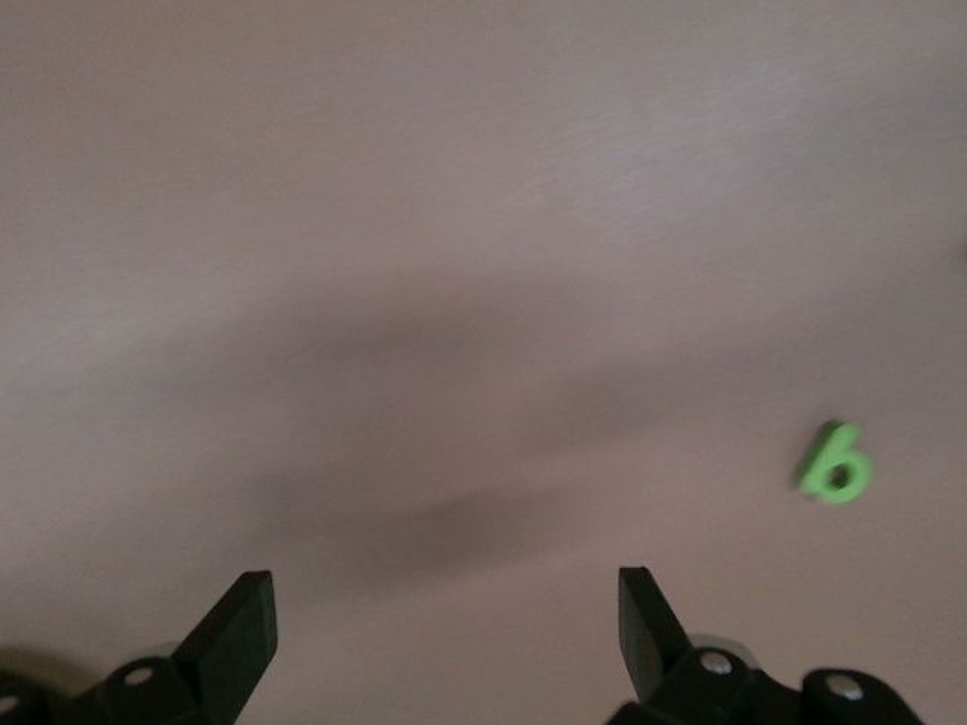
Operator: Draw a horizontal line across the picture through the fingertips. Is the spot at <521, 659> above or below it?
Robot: Below
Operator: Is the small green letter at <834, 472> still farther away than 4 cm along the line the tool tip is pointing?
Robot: Yes
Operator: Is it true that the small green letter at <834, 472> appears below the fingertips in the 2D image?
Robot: No
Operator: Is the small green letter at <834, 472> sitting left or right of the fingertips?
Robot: Right
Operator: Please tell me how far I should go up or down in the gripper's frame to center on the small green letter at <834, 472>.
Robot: Up 0.3 cm
